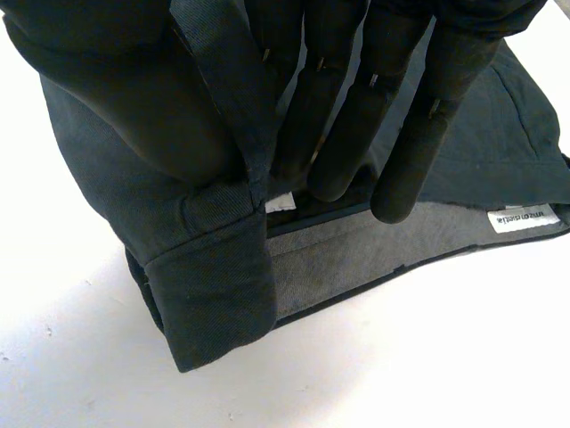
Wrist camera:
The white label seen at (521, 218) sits 279 mm from the camera.
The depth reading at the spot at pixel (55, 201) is 164 mm.
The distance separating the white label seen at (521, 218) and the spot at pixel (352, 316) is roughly 181 mm.
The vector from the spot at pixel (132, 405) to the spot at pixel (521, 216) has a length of 299 mm.
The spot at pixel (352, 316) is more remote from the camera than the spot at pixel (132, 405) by 55 mm.
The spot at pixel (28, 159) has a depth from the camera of 168 mm.
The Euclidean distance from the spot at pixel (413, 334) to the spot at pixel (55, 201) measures 207 mm.
